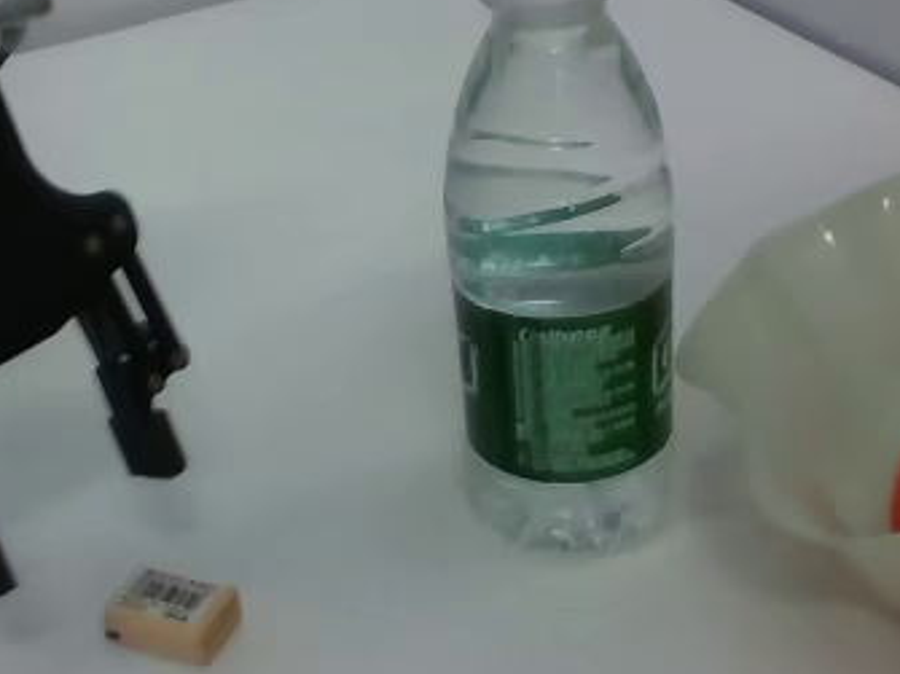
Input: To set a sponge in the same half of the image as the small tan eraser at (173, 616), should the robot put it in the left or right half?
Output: left
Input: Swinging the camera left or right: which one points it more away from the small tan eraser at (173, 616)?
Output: right
